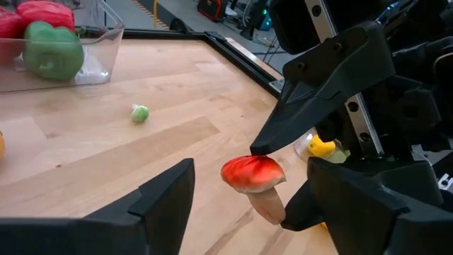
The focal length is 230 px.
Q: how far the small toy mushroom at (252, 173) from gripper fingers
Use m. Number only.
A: 0.020
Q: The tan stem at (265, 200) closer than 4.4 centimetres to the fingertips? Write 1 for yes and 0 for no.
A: 1
